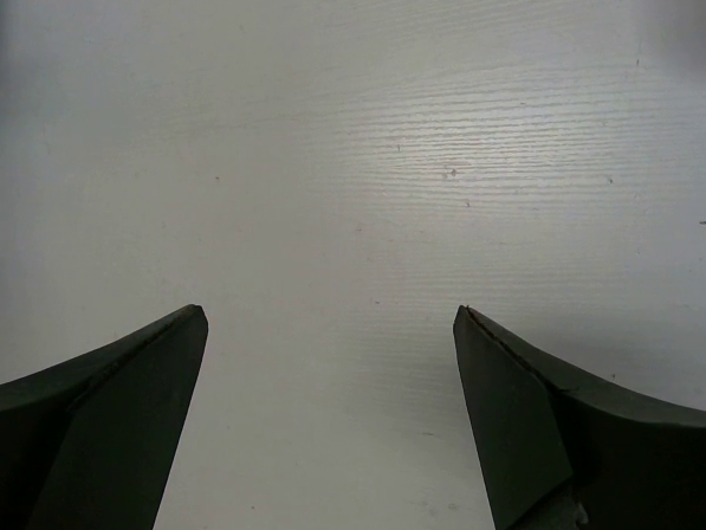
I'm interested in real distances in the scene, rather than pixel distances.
Can you estimate how far the spot at <110, 140> is from the spot at <330, 183>? Roughly is fine. Write numbers in words.
Answer:
Twenty-three centimetres.
Between the spot at <149, 347> and the spot at <208, 240>, which is nearer the lens?
Answer:
The spot at <149, 347>.
Estimate the distance from the camera to the spot at <530, 8>. Roughly is fine. Write numbers in words.
Answer:
Twenty-seven centimetres.
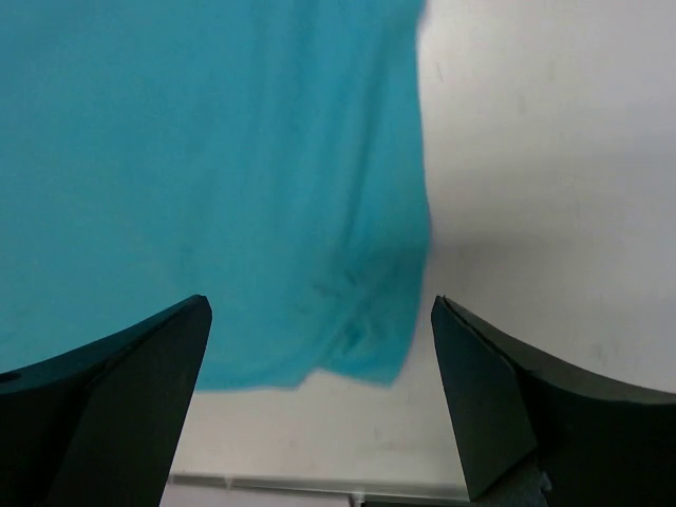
Can you estimate how far the spot at <135, 182> is from the spot at <146, 44>? Roughly is fine. Write numbers in words.
Answer:
Nine centimetres.
Between the spot at <656, 193> and the spot at <135, 182>, which is nearer the lens?
Answer:
The spot at <656, 193>.
Estimate the distance from the camera to the spot at <284, 362>. Roughly is fine. Write numbers in words.
Answer:
Thirty-four centimetres.
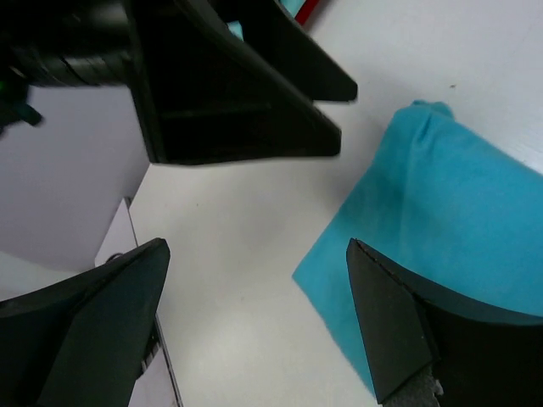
Can you estimate how far the spot at <236, 59> is from the spot at <306, 253>? Roughly is fine. Write numbers in words.
Answer:
Twenty-seven centimetres.
Between the spot at <306, 253> and the spot at <105, 279>, which is nearer the lens?
Answer:
The spot at <105, 279>.
Estimate the distance from the camera to the spot at <286, 94>. Roughly is fine. Write numbers in words.
Answer:
Fourteen centimetres.
